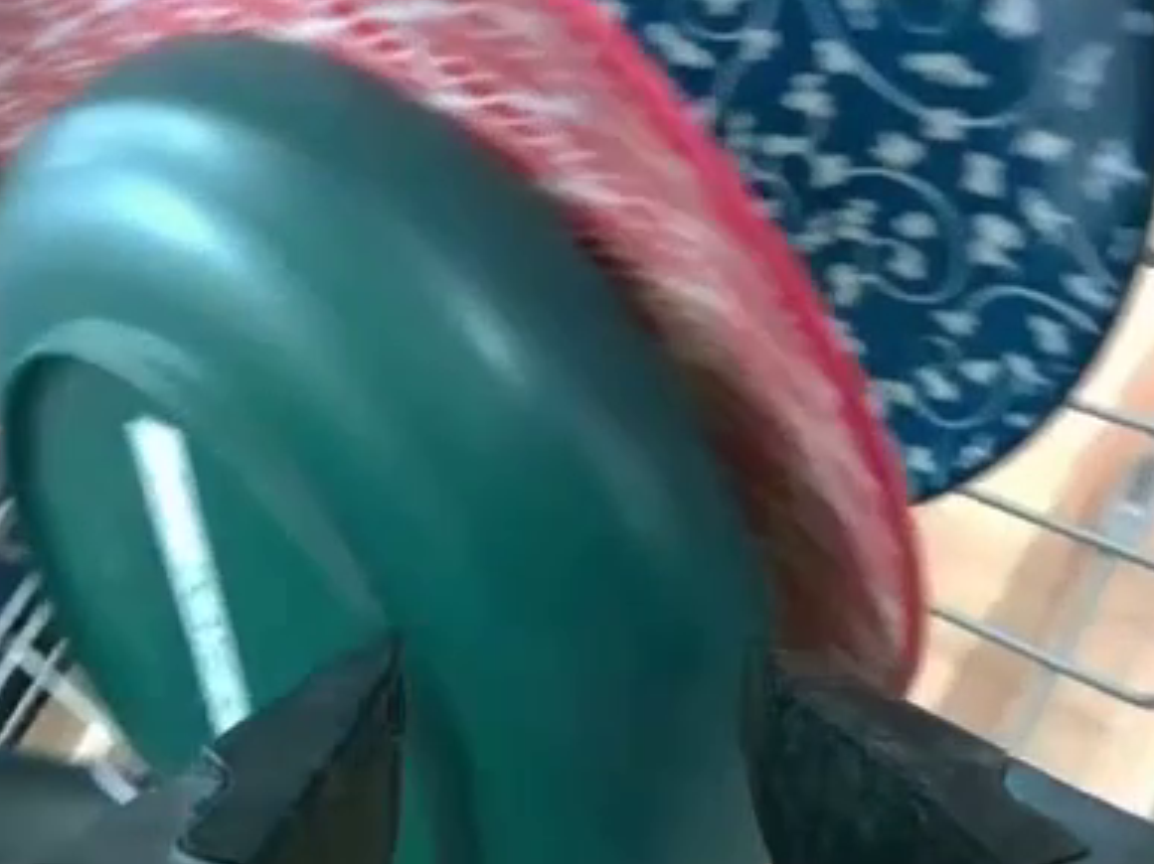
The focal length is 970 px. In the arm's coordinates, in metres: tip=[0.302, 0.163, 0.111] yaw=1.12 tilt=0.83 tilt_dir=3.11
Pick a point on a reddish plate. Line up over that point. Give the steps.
Reddish plate: pixel (746, 379)
Where the gripper would land: (575, 672)
Gap right in the image ≈ 0.024 m
Gap up in the image ≈ 0.027 m
Image right, in the arm's axes = (cos(yaw), sin(yaw)) = (cos(1.12), sin(1.12)) = (0.436, 0.900)
Image up, in the arm's axes = (-sin(yaw), cos(yaw)) = (-0.900, 0.436)
Move = gap right · image right + gap up · image up = 0.024 · (0.436, 0.900) + 0.027 · (-0.900, 0.436) = (-0.014, 0.033) m
New position = tip + move = (0.302, 0.163) + (-0.014, 0.033) = (0.288, 0.196) m
Length of the move = √((-0.014)² + 0.033²) = 0.036 m
Lined up to begin with (within 0.02 m)? 0.036 ≥ 0.02, so no
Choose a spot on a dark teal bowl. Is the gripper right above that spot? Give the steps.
Dark teal bowl: pixel (421, 466)
Where the gripper would land: (575, 672)
Gap right in the image ≈ -0.009 m
Gap up in the image ≈ 0.018 m
Image right, in the arm's axes = (cos(yaw), sin(yaw)) = (cos(1.12), sin(1.12)) = (0.436, 0.900)
Image up, in the arm's axes = (-sin(yaw), cos(yaw)) = (-0.900, 0.436)
Move = gap right · image right + gap up · image up = -0.009 · (0.436, 0.900) + 0.018 · (-0.900, 0.436) = (-0.020, 0.000) m
New position = tip + move = (0.302, 0.163) + (-0.020, 0.000) = (0.282, 0.163) m
Length of the move = √((-0.020)² + 0.000²) = 0.02000 m
Lined up (within 0.02 m)? 0.02000 ≥ 0.02, so no
